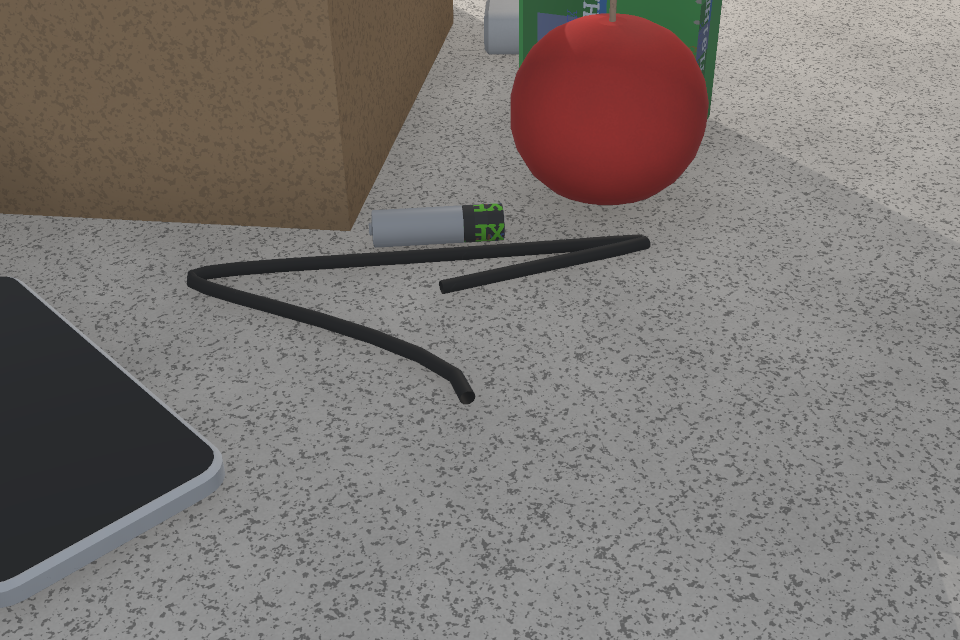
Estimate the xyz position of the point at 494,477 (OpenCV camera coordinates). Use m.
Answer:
(0.004, 0.044, 0.290)

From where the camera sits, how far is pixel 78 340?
0.335 m

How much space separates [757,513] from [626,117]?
0.161 m

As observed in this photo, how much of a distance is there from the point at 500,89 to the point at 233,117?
0.595 feet

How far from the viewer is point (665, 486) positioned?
28.6cm

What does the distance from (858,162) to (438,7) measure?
24.4 cm

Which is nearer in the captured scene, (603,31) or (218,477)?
(218,477)

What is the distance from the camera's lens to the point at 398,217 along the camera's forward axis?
0.391 metres

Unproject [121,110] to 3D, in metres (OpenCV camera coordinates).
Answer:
(-0.136, -0.079, 0.394)

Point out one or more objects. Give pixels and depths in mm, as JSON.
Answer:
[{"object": "battery", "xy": [437, 225], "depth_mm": 391}]

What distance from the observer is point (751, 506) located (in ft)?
0.914

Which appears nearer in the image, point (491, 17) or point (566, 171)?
point (566, 171)

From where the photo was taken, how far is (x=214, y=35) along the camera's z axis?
373 millimetres

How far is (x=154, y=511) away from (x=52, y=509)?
1.03 inches

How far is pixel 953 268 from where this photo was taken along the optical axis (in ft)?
1.241

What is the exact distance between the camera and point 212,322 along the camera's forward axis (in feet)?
1.174

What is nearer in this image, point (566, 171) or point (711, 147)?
point (566, 171)

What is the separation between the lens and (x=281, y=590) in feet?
0.844
